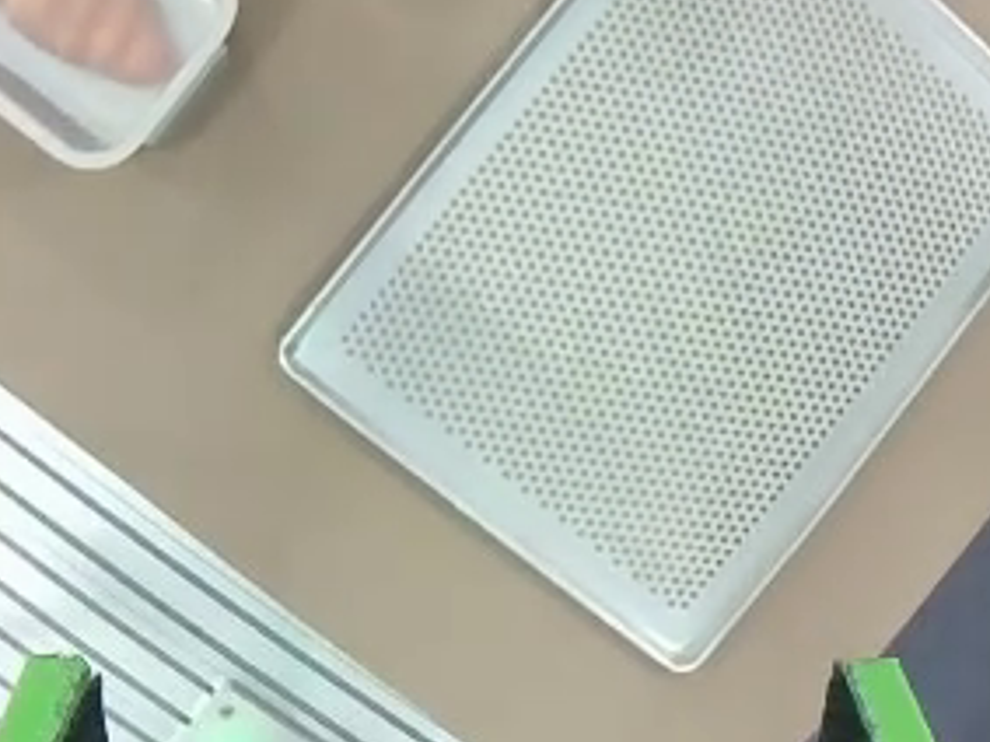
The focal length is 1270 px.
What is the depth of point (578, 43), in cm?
69.7
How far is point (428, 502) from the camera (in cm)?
71.5
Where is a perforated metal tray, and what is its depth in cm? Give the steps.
Pixel: (690, 253)
Opposite edges: (490, 81), (901, 412)
Span in pixels = sqrt((901 - 490)^2 + (412 - 81)^2) = 528 px
Actual span ≈ 30.9 cm
Depth = focal length * actual span / span in pixels = 1270 * 30.9 / 528 = 74.3 cm
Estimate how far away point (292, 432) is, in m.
0.71
